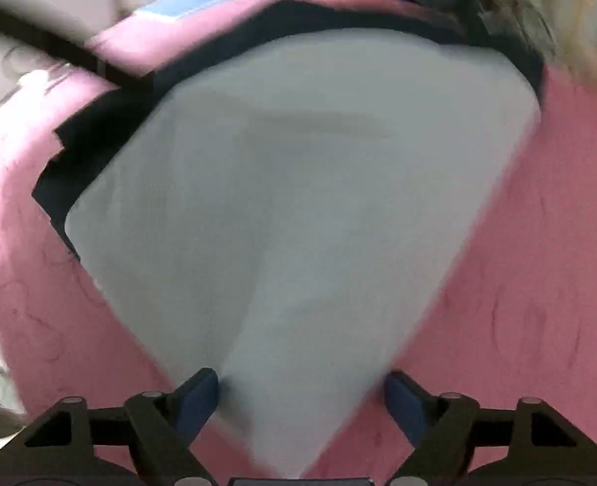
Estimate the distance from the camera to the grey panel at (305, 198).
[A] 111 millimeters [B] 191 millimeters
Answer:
[B] 191 millimeters
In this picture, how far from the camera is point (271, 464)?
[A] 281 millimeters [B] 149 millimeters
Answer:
[B] 149 millimeters
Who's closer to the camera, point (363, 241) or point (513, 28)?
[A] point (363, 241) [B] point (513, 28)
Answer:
[A] point (363, 241)
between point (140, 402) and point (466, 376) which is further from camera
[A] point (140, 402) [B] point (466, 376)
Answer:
[B] point (466, 376)
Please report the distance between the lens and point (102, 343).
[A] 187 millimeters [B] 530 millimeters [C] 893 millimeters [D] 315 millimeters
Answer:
[A] 187 millimeters
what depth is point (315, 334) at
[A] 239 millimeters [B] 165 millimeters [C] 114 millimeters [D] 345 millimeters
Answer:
[B] 165 millimeters
